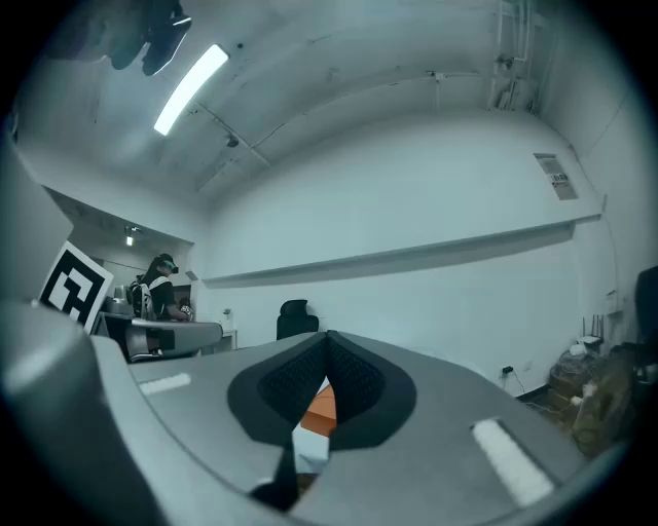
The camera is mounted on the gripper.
Prompt: In this picture, how far from the camera is the spot at (276, 264), in m? Roughly is fine.
Response: 1.6m

Prompt: From where this photo was taken, how far away is the spot at (186, 216), in m? Roughly is fine.
Response: 2.2m

Prompt: What distance is the spot at (284, 236) from the camera at, in m? Roughly is fine.
Response: 1.6m

Prompt: The spot at (216, 305) vs the spot at (371, 283): is the first one nearer the camera? (yes/no)
Response: no

Prompt: How far away from the viewer does the spot at (207, 312) sit, in m? Roughly is fine.
Response: 2.3m

